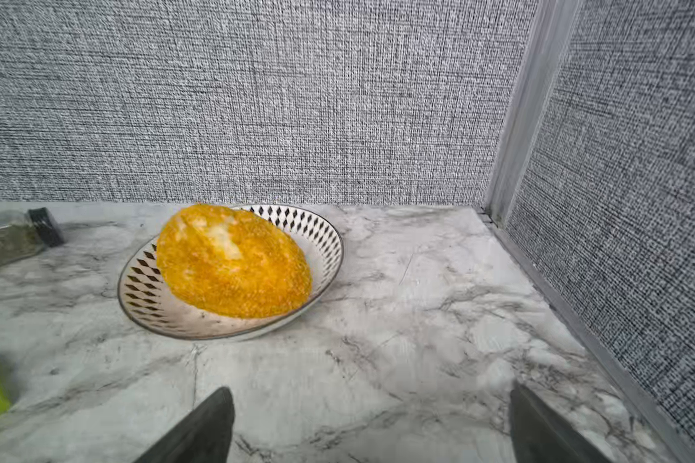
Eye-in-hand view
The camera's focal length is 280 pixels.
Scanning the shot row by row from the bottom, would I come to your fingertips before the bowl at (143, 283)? Yes
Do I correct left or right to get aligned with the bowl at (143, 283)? Left
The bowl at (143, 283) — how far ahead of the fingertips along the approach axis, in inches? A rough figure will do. 6 inches
